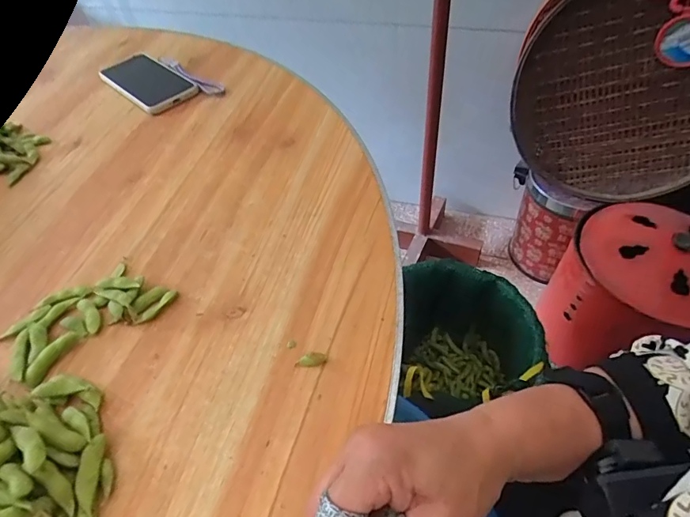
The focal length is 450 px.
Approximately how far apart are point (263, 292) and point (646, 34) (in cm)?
113.1

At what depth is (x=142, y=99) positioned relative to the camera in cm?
61.5

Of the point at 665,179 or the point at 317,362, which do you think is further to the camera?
the point at 665,179

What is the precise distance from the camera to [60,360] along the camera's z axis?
0.366 meters

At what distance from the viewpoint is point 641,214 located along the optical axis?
1022 millimetres

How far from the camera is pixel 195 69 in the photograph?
2.205ft

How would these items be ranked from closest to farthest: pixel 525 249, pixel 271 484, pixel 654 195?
pixel 271 484 < pixel 654 195 < pixel 525 249

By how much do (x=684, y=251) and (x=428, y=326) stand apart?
53.5 cm

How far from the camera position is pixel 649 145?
1.085 meters

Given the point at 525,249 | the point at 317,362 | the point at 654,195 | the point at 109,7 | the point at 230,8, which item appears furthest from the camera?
the point at 109,7

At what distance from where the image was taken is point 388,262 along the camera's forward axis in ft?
1.320

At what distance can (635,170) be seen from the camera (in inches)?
43.55

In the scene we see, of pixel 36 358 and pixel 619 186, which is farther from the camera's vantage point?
pixel 619 186

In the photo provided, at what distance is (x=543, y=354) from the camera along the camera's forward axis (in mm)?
759

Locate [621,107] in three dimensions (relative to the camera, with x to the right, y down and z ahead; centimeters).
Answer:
(65.7, -36.0, 107.9)

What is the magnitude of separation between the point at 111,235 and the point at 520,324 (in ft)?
2.236

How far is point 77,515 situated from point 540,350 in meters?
0.693

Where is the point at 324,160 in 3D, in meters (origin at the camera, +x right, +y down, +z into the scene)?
(-0.022, -0.108, 0.504)

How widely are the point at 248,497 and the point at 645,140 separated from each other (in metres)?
1.194

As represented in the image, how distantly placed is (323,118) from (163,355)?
13.13 inches

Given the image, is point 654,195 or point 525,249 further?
point 525,249

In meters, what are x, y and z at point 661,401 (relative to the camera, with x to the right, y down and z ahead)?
(0.198, 0.090, 0.285)

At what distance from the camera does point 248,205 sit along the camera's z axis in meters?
0.468
